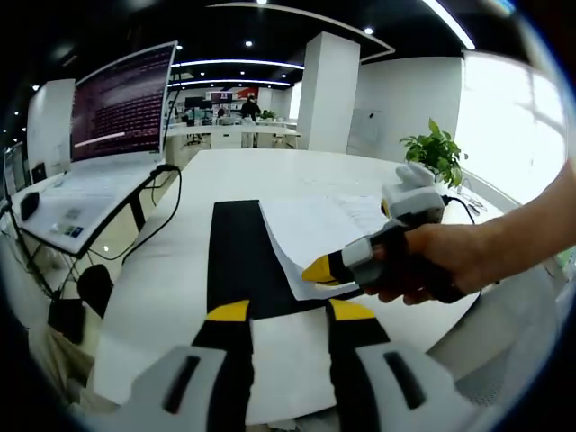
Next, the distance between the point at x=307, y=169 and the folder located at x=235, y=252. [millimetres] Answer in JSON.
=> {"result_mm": 564}
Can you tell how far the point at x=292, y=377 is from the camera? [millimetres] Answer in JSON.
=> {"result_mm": 142}
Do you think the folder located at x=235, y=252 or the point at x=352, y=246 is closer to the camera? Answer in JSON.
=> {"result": "point at x=352, y=246"}
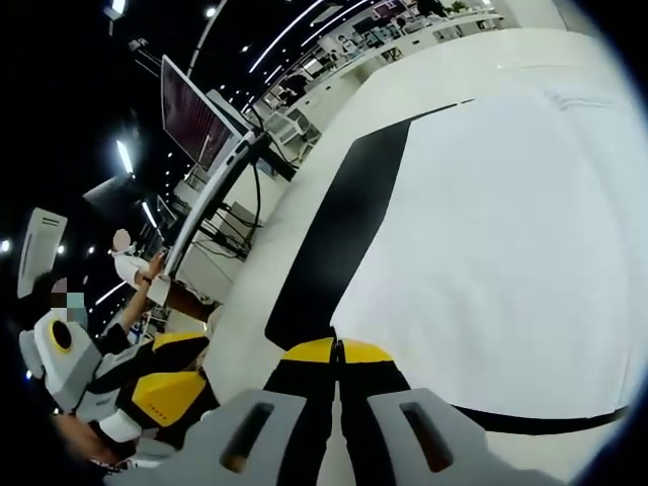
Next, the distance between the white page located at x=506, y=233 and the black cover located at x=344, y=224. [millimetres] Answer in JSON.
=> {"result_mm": 152}
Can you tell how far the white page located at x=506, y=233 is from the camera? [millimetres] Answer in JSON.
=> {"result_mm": 95}
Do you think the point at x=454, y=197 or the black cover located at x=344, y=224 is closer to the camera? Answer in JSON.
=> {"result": "point at x=454, y=197"}
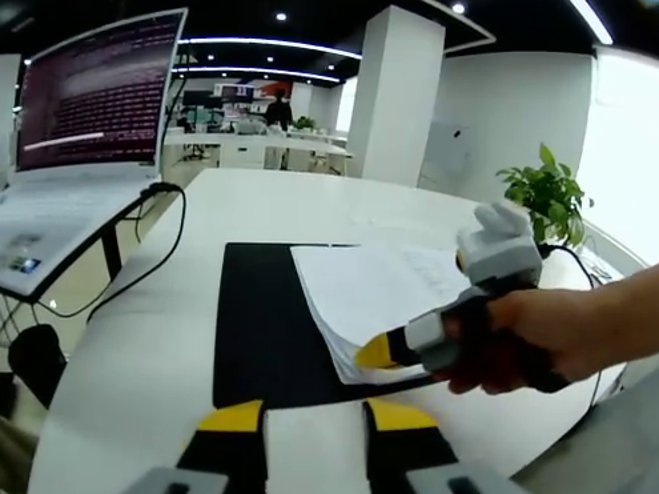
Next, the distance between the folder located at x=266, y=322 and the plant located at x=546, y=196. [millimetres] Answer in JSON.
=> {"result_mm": 1011}
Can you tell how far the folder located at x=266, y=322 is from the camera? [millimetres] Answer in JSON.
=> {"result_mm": 303}
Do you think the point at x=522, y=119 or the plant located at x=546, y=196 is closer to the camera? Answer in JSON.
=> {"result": "plant located at x=546, y=196"}
